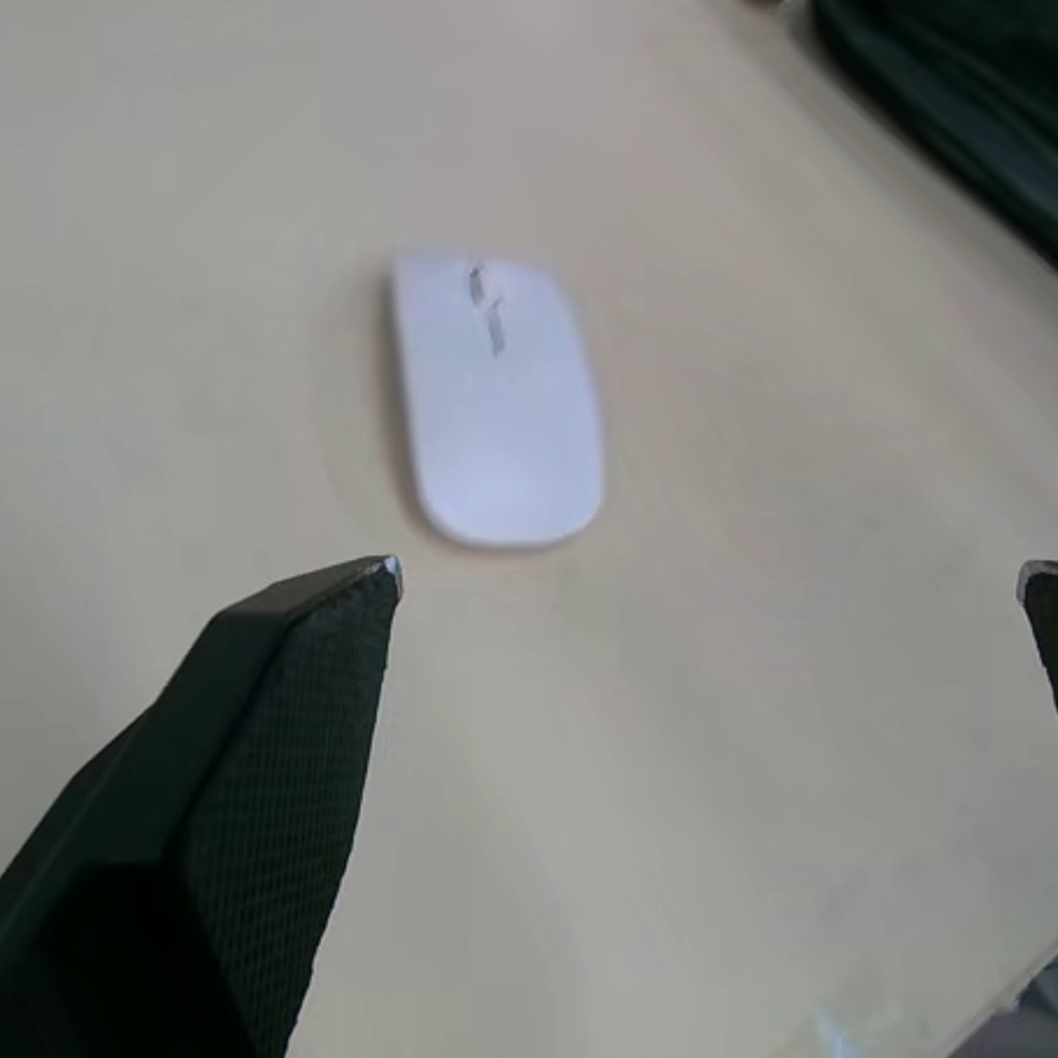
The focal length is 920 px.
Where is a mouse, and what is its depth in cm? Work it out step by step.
Location: (496, 398)
Edges: (402, 409), (594, 385)
Size in the image = sqrt((594 - 402)^2 + (409 - 385)^2) = 193 px
Actual size: about 5.9 cm
Depth = focal length * actual size / size in the image = 920 * 5.9 / 193 = 28.1 cm
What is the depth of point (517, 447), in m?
0.261
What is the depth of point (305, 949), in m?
0.074
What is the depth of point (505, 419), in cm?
26.7
